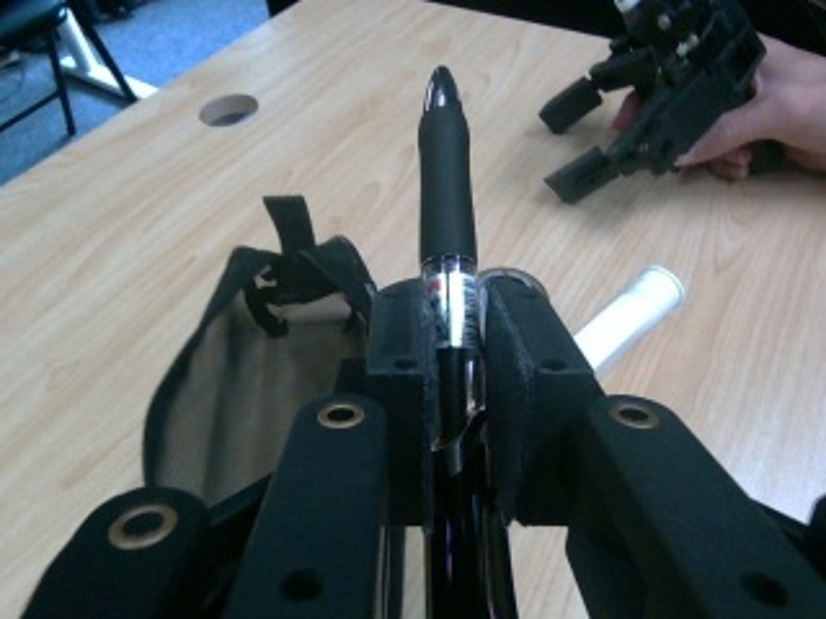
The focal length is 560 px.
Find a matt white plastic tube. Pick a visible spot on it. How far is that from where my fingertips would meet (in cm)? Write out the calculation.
Where the fingertips would meet: at (450, 347), depth ≈ 11.4 cm
Matt white plastic tube: at (651, 295), depth ≈ 28.5 cm
Forward = object depth - fingertip depth = 28.5 - 11.4 = 17.1 cm
Right of the fingertips ≈ 11.7 cm
Down from the fingertips ≈ -1.5 cm
Straight-line distance = sqrt(forward^2 + right^2 + down^2) = sqrt(17.1^2 + 11.7^2 + (-1.5)^2) = 20.8 cm
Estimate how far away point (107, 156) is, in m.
0.44
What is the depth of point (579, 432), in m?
0.07
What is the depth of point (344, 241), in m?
0.27
